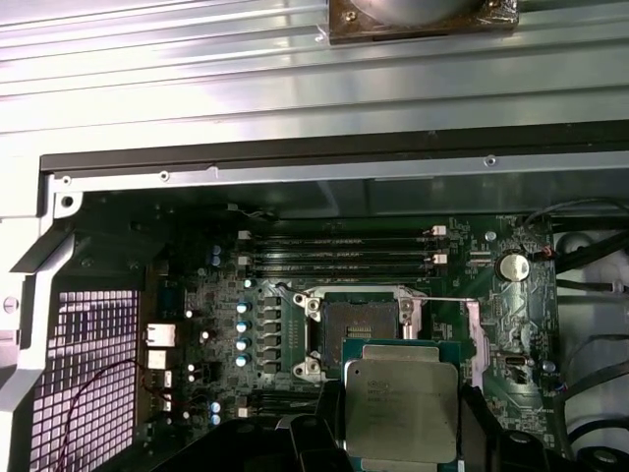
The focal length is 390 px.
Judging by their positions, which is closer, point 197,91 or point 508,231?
point 508,231

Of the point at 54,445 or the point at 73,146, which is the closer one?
the point at 54,445

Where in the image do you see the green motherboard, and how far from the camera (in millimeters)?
[490, 325], 284 millimeters

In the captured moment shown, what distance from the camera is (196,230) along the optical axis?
32.7cm

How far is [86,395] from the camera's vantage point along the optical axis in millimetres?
237

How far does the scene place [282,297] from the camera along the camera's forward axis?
31.0 cm

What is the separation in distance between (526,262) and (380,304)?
4.29 inches

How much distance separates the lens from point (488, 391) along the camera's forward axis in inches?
11.03

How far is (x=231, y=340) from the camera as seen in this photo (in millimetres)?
314

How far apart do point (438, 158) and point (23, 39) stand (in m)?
0.475

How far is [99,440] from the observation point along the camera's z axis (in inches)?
9.75

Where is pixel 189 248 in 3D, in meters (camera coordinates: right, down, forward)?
(-0.104, 0.004, 0.327)

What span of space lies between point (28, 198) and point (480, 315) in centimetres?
28.8

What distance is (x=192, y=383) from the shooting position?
311 millimetres

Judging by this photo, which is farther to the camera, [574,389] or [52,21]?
[52,21]

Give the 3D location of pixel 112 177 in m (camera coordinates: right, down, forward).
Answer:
(-0.092, -0.030, 0.177)

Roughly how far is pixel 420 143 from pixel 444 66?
0.214 metres

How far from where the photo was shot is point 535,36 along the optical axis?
31.6 cm
